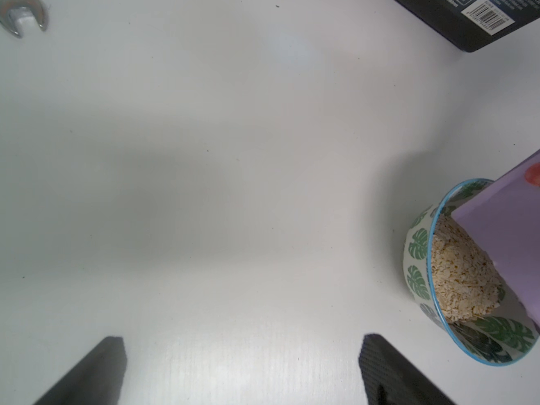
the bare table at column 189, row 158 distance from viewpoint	8 in
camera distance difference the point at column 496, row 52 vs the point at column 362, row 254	4 in
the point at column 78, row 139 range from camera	6 in
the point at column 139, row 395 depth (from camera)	7 in
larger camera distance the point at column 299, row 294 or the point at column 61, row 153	the point at column 299, row 294
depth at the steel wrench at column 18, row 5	6 in
